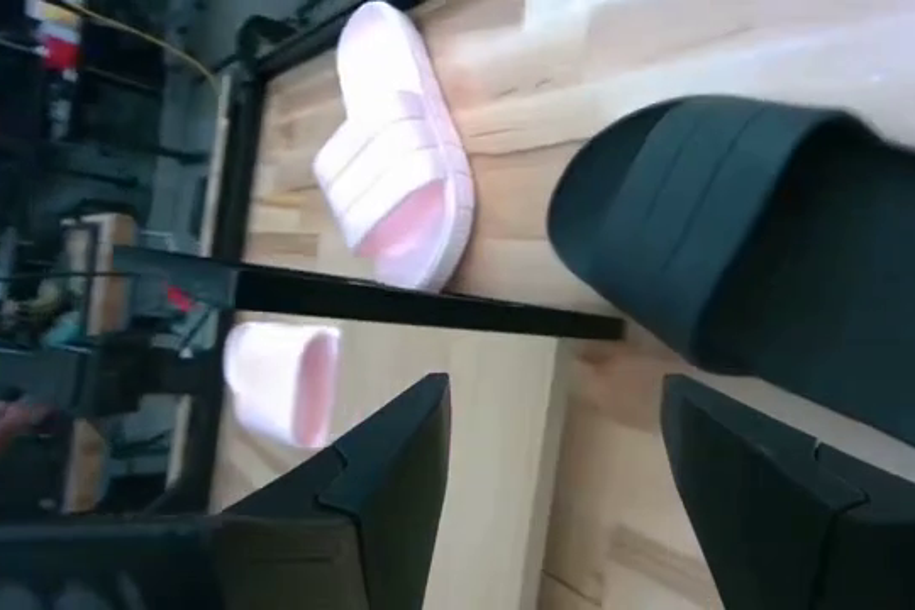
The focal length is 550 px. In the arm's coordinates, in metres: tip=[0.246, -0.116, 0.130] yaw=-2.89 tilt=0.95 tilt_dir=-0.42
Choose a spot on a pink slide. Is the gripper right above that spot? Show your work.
Pink slide: pixel (390, 163)
Going straight down, the gripper lands at: (802, 396)
Offset right in the picture ~ -0.214 m
Offset up in the picture ~ 0.142 m
Picture right, in the arm's axes = (cos(yaw), sin(yaw)) = (cos(-2.89), sin(-2.89)) = (-0.969, -0.249)
Picture up, in the arm's axes = (-sin(yaw), cos(yaw)) = (0.249, -0.969)
Move = offset right * picture right + offset up * picture up = -0.214 * (-0.969, -0.249) + 0.142 * (0.249, -0.969) = (0.243, -0.084) m
New position = tip + move = (0.246, -0.116) + (0.243, -0.084) = (0.489, -0.200) m
Length of the move = sqrt(0.243**2 + (-0.084)**2) = 0.257 m
Lined up (within 0.02 m)? 0.257 >= 0.02, so no
